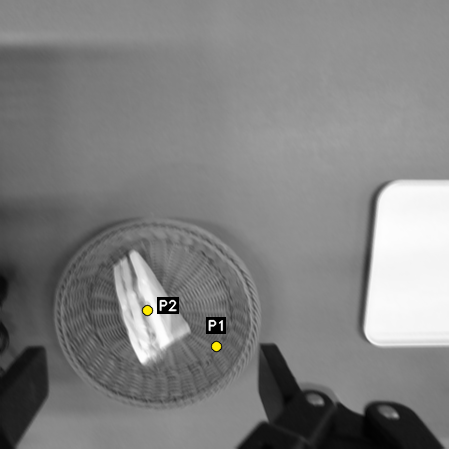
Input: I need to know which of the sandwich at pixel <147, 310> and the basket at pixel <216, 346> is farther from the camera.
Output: the basket
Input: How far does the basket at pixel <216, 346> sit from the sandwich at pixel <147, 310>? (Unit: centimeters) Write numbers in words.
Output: sixteen centimetres
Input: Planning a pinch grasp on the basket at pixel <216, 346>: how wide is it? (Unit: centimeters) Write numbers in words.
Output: twenty-nine centimetres
